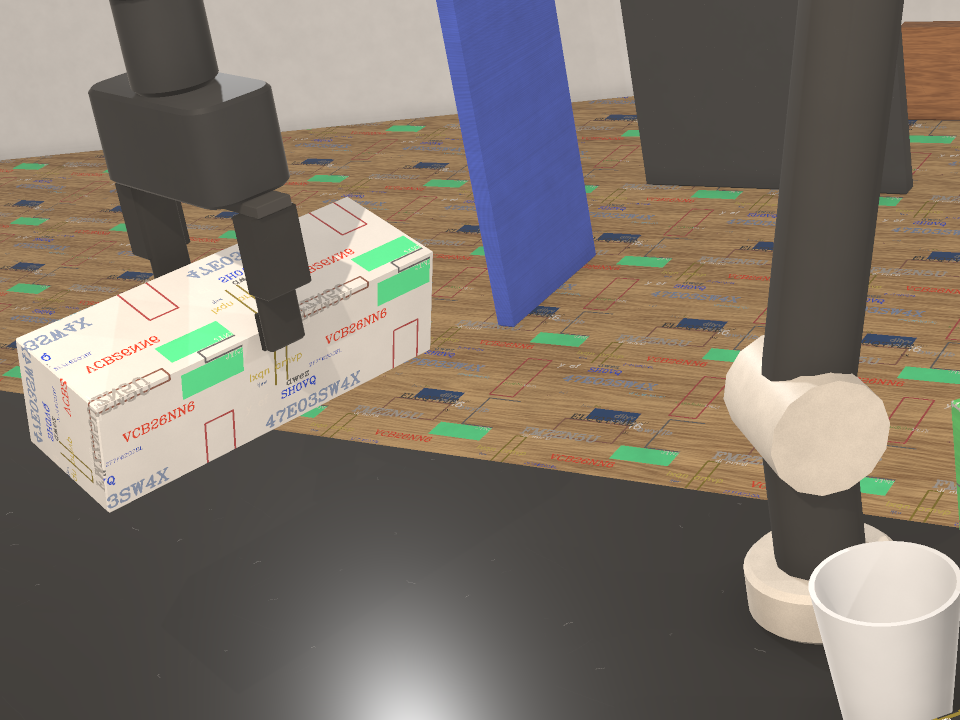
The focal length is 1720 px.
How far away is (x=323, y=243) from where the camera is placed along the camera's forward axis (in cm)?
92.9

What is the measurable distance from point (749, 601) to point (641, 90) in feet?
9.253

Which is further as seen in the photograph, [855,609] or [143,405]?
[855,609]

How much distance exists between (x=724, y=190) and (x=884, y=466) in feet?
4.163

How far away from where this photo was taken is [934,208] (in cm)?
346.1

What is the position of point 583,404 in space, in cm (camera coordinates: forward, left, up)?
(296.8, -17.9, -7.7)

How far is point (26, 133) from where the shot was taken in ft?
16.225

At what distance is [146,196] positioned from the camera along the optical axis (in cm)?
90.5

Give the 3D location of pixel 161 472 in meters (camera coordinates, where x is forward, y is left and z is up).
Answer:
(0.860, 0.160, -0.056)

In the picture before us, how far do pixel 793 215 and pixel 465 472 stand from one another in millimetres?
428

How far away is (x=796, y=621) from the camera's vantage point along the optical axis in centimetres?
101.5

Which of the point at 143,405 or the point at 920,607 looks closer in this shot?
the point at 143,405

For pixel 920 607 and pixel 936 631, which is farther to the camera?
pixel 920 607

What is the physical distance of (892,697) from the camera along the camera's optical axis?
89.1 centimetres

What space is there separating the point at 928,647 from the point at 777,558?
0.170 m

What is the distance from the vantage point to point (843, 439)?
96.8 cm

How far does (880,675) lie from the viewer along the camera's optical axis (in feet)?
2.901

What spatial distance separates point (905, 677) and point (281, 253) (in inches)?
15.15

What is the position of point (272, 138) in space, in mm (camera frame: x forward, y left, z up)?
(828, 100, 107)

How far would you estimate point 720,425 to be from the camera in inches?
110.82

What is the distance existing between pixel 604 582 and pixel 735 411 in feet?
0.569
